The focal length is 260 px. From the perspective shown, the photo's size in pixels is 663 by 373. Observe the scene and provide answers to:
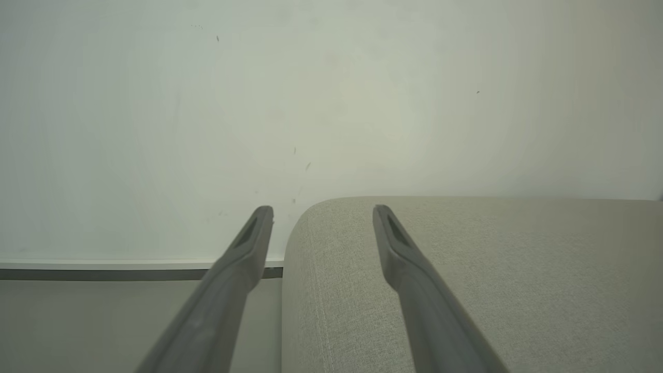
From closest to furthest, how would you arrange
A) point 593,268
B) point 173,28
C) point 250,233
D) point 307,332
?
1. point 250,233
2. point 307,332
3. point 593,268
4. point 173,28

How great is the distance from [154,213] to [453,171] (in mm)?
736

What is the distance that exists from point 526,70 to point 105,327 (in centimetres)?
109.9

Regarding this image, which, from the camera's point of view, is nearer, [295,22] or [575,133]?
[295,22]

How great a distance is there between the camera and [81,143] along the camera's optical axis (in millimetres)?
484

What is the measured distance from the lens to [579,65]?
21.59 inches

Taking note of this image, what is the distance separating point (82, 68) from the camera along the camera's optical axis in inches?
16.87

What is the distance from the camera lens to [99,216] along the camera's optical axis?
0.558 meters

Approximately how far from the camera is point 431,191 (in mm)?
658

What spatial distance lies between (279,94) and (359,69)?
0.168 m

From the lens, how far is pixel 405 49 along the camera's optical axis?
49.4cm

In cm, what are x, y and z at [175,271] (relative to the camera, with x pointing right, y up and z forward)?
(-41.1, -17.0, 65.0)

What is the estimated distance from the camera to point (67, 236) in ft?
1.856

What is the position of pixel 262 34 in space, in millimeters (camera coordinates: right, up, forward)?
(-126, 316, 450)

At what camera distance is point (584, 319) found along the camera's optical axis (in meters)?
0.238

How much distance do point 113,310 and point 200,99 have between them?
529mm

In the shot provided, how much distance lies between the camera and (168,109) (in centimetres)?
48.3

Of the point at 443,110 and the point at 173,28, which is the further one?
the point at 443,110

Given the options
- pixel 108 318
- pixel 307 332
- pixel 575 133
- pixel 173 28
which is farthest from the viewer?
pixel 575 133

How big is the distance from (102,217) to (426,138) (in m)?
0.775

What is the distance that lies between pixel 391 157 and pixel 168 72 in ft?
1.601

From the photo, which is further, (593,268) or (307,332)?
(593,268)

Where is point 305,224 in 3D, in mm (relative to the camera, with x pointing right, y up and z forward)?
(-45, -30, 427)
